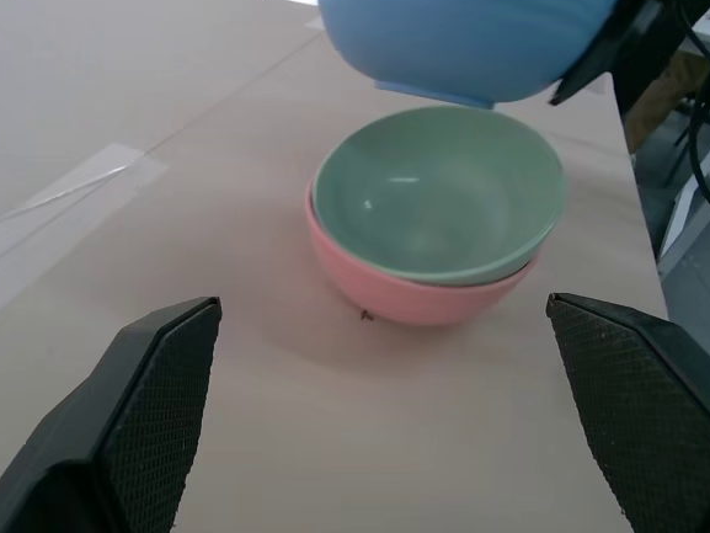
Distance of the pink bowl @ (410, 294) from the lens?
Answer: 0.220 meters
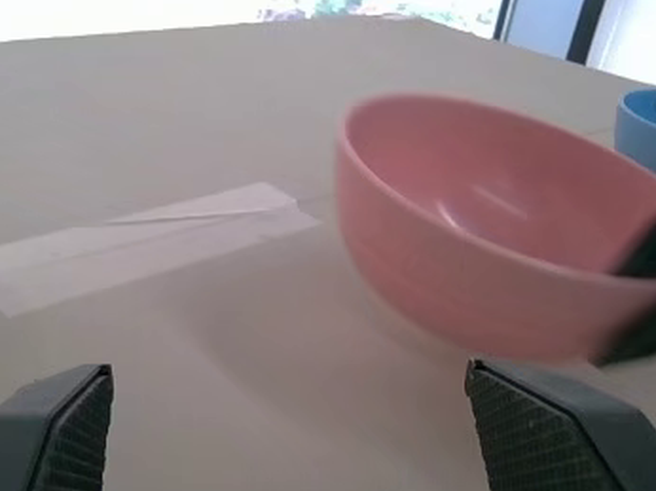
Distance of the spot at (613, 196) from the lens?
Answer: 0.345 meters
